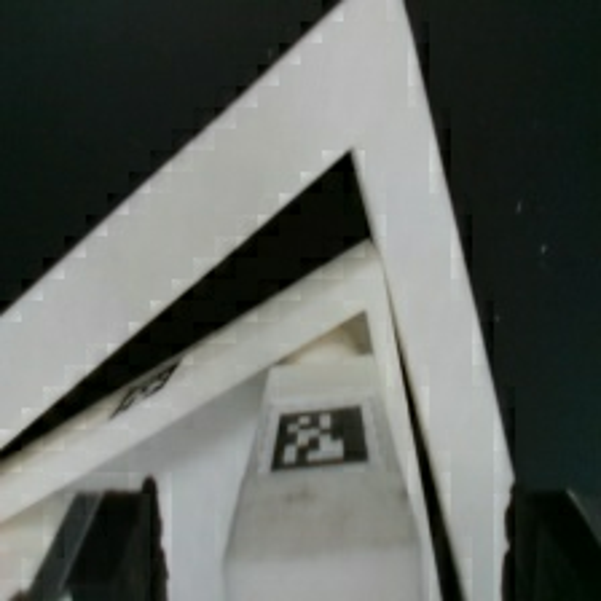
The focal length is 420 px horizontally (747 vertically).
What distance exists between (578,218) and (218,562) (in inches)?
5.94

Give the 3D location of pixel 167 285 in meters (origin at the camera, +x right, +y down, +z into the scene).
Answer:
(-0.042, -0.002, 0.130)

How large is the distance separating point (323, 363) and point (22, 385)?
9.7 cm

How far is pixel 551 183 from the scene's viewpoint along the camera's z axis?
0.490ft

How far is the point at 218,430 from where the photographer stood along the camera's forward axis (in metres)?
0.161

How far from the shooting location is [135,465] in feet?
0.535

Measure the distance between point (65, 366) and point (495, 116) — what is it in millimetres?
150

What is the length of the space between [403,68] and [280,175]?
0.128ft

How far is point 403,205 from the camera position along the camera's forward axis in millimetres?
124

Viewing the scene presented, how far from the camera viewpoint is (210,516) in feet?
0.539

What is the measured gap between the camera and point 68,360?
0.134 m

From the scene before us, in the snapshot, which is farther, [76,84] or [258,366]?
[76,84]

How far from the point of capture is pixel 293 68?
120 mm

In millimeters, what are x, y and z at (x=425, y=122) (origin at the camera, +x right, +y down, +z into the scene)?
(34, -28, 121)

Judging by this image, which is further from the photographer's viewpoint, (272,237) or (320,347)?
(272,237)

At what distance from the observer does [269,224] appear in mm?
153

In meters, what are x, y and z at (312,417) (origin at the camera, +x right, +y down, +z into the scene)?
(0.002, 0.016, 0.099)

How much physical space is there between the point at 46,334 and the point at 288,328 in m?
0.076

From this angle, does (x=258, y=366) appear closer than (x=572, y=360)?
Yes

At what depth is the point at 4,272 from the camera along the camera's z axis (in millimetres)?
160

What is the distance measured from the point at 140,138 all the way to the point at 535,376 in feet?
0.498
